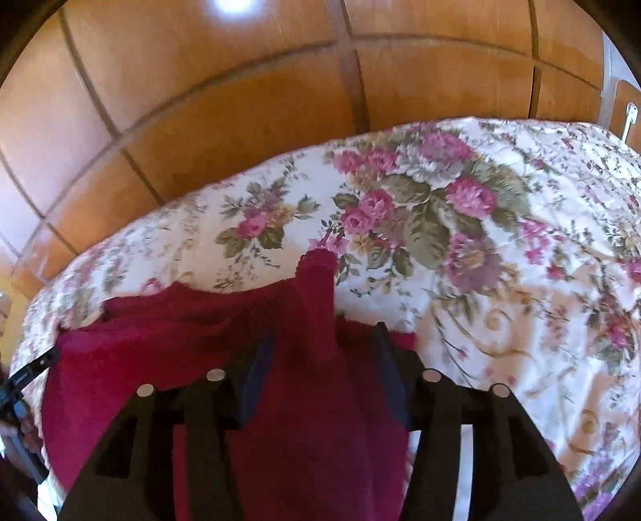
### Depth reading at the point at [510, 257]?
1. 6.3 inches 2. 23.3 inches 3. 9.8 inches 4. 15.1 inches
1

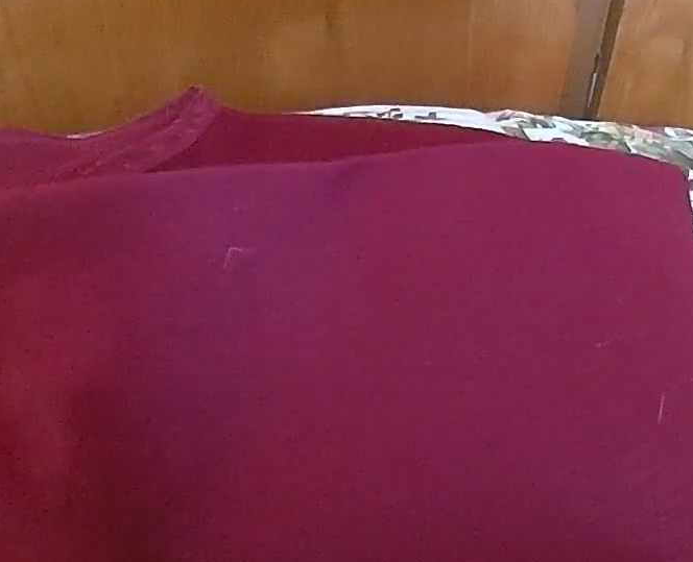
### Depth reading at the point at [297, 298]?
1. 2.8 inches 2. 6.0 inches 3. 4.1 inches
2

